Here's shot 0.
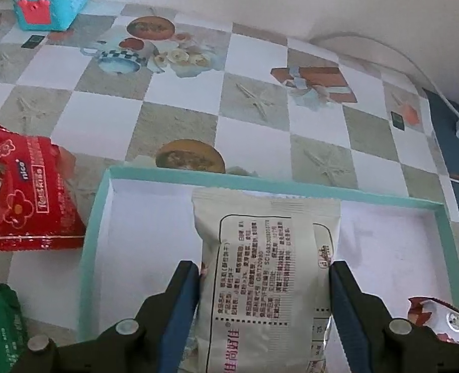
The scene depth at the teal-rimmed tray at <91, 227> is 164 mm.
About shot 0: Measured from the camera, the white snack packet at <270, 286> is 108 mm away.
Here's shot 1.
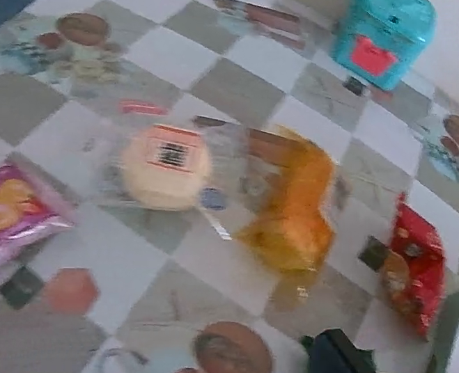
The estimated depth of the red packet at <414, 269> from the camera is 256 mm.
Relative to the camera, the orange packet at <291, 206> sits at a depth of 251 mm.
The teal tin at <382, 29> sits 350 mm from the camera.
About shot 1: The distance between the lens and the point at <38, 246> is 242 mm.
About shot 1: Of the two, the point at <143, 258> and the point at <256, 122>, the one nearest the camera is the point at <143, 258>.
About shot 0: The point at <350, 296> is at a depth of 89 mm.
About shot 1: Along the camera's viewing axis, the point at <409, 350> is 271 mm out.
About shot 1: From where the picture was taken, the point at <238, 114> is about 338 mm away.
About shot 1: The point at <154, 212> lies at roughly 275 mm from the camera.
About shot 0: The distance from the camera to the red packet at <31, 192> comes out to 147 mm.
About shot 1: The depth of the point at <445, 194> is 357 mm.
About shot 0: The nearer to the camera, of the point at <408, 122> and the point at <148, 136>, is the point at <148, 136>.
